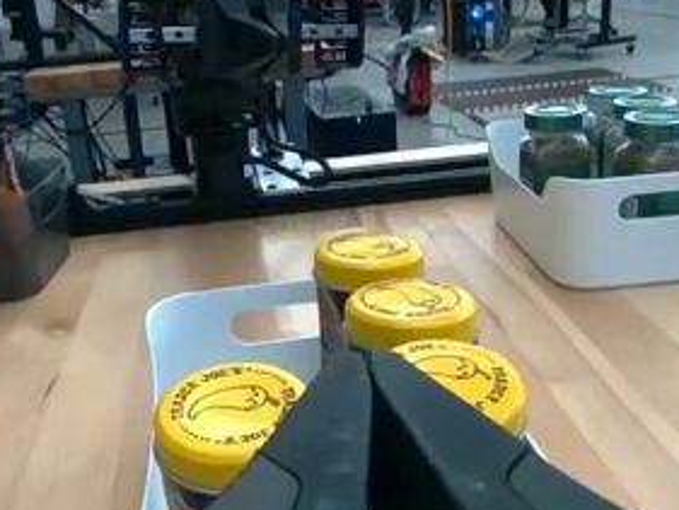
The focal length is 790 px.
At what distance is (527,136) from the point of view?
61.2 cm

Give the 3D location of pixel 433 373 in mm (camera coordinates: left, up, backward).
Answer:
(-28, -36, -243)

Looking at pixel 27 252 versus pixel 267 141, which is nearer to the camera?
pixel 27 252

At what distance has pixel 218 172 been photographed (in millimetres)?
749

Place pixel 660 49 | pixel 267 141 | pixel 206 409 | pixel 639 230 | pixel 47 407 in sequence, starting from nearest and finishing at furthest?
pixel 206 409
pixel 47 407
pixel 639 230
pixel 267 141
pixel 660 49

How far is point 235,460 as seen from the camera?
0.701ft

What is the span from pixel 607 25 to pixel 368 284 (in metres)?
5.450

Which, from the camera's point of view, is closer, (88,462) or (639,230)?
(88,462)

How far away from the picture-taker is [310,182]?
77.5 cm

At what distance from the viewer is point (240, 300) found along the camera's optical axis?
403 mm

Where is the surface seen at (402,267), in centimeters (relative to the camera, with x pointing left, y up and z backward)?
(-2.6, -0.5, -33.6)

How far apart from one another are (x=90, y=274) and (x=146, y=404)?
0.230 meters

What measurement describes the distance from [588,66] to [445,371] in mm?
5425

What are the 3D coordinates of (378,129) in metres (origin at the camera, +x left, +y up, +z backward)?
(-0.119, 0.404, -2.558)

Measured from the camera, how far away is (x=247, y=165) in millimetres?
763

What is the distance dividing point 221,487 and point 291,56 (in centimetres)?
40.8

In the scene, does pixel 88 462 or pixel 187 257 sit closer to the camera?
pixel 88 462

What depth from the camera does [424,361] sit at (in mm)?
249

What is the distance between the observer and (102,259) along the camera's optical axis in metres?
0.680

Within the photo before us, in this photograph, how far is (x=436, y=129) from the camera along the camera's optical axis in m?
4.384

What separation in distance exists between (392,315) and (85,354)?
0.300 meters

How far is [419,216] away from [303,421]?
0.658 m

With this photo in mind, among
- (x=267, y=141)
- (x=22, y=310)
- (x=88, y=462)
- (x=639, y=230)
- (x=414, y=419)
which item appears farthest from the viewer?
(x=267, y=141)
